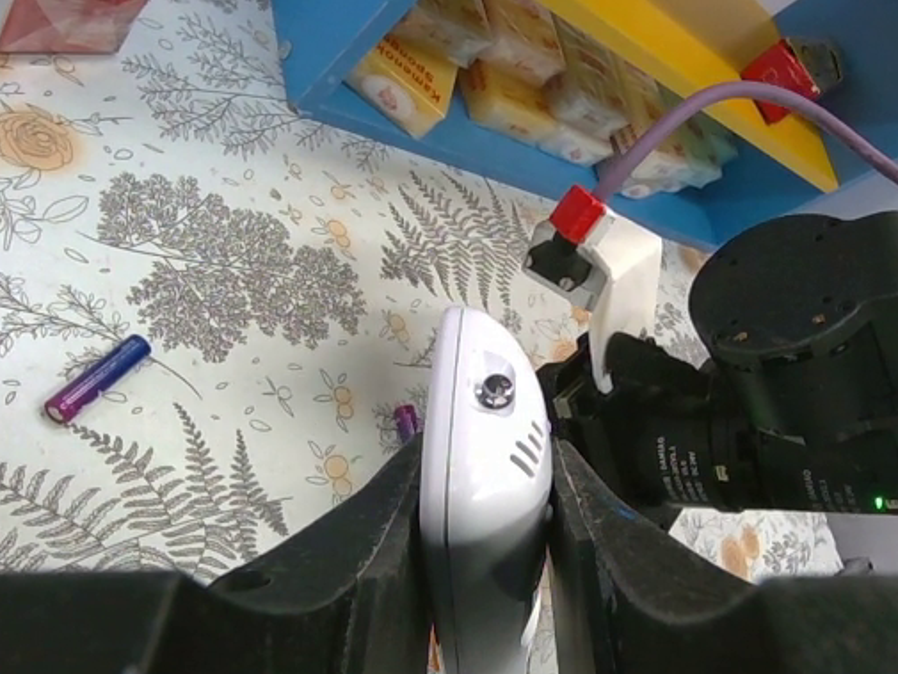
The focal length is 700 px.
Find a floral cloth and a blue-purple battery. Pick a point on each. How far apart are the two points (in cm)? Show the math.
Floral cloth: pixel (144, 192), depth ≈ 30.3 cm
Blue-purple battery: pixel (64, 406), depth ≈ 24.4 cm
Gap in the image plane ≈ 9.0 cm
Depth gap = 30.3 - 24.4 = 5.9 cm
Distance = √(gap in the image plane² + depth gap²) = √(9.0² + 5.9²) = 10.8 cm
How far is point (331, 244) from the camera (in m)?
0.371
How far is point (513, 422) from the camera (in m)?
0.119
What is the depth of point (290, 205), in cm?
35.9
